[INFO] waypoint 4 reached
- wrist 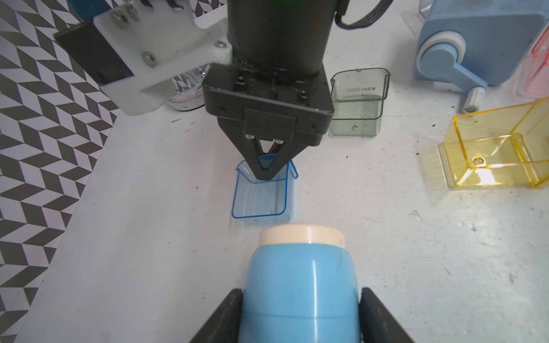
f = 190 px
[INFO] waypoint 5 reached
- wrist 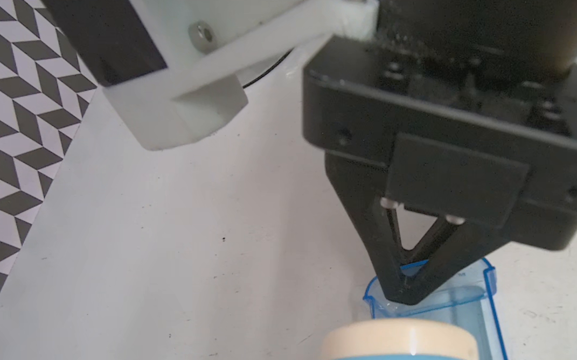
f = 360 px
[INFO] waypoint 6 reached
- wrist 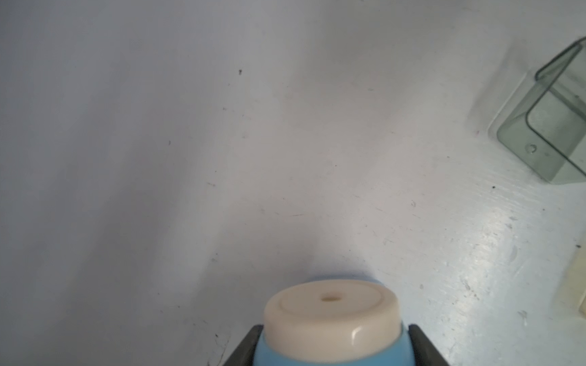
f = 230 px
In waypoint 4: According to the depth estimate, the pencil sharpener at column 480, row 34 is 15 centimetres from the camera.
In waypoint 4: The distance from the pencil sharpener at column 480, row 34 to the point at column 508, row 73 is 4 centimetres.
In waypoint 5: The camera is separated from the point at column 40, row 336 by 31 centimetres.
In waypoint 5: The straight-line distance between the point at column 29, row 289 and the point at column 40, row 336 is 5 centimetres.
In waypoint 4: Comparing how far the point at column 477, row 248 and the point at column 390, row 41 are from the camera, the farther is the point at column 390, row 41.
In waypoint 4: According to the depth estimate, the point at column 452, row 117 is 17 centimetres from the camera.
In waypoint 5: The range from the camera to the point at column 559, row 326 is 13 centimetres.
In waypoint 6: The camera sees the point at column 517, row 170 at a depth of 13 centimetres.
